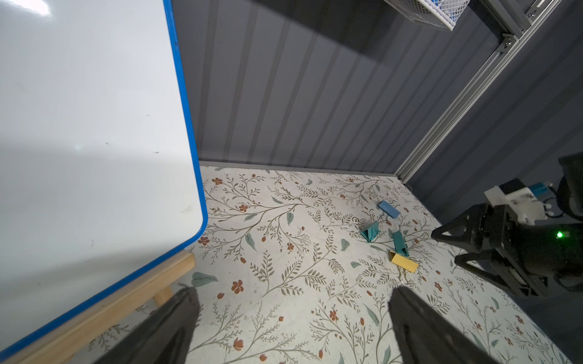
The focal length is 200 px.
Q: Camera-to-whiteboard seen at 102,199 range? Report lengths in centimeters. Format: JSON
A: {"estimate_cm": 14.0}
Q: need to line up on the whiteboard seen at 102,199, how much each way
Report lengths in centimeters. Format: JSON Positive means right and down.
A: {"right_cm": -13.0, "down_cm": -1.5}
